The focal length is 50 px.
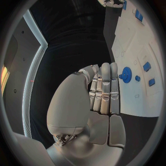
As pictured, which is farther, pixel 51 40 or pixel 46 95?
pixel 51 40

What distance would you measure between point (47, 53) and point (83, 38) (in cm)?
127.5

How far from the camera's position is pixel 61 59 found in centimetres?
85.3

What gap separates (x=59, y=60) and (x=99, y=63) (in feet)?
2.641

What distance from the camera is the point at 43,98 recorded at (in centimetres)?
81.5

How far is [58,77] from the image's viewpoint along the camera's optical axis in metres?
0.778

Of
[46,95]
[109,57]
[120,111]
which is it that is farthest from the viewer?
[46,95]

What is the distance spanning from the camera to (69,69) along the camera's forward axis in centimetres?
73.1

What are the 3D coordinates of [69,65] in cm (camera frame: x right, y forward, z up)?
(-23.4, 75.2, 24.1)

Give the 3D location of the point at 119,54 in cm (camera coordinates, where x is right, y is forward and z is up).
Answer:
(22.0, 21.8, 13.9)

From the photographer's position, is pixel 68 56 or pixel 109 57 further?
pixel 68 56

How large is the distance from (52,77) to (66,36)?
108.6cm

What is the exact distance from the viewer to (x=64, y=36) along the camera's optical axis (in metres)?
1.116

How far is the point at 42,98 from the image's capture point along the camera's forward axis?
0.826 meters

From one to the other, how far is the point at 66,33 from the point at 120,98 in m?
1.691

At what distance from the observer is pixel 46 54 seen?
124.1 cm

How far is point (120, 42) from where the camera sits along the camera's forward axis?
0.176 m
